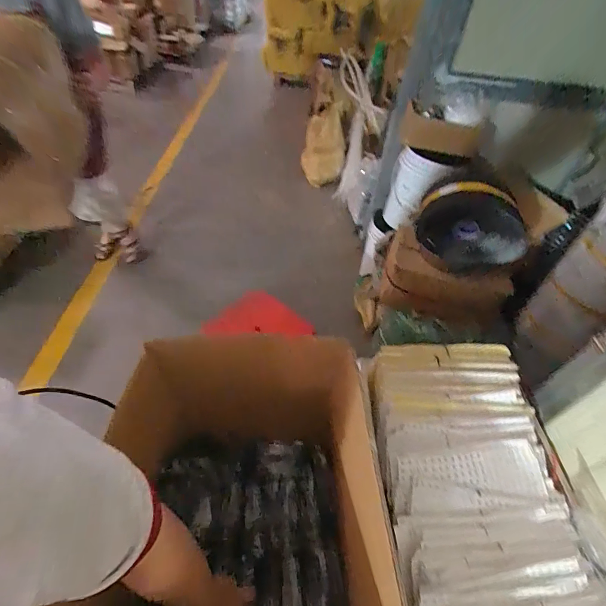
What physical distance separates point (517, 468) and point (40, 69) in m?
1.697

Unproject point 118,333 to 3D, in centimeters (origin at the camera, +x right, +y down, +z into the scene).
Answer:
(-120.5, 20.1, 229.5)

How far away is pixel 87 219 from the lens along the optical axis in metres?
1.907

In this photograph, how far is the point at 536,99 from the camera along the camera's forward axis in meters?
1.408

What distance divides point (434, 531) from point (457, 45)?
70.09 inches

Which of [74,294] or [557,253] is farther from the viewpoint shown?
[74,294]

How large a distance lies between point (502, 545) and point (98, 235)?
217.5cm

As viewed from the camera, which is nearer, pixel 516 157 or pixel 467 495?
pixel 467 495

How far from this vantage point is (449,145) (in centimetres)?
166.9

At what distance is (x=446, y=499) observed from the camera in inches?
20.64

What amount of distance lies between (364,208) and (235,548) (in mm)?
1995

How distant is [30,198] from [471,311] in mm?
1645

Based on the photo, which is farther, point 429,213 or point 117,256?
point 117,256

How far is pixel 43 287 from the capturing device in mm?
2010

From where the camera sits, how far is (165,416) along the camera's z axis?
26.95 inches

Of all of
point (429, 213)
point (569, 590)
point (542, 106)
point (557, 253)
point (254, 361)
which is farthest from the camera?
point (557, 253)

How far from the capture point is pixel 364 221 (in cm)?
233.8

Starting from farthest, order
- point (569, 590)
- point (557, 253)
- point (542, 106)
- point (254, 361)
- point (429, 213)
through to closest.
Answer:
point (557, 253) > point (542, 106) > point (429, 213) > point (254, 361) > point (569, 590)

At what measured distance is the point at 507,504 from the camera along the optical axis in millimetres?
531

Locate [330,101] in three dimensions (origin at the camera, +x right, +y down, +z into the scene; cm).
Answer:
(19.7, -146.3, 254.6)

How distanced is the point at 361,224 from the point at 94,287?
172.7 centimetres

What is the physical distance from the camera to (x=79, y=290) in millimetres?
2072

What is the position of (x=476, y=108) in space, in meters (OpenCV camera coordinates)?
(0.736, -0.827, 1.493)
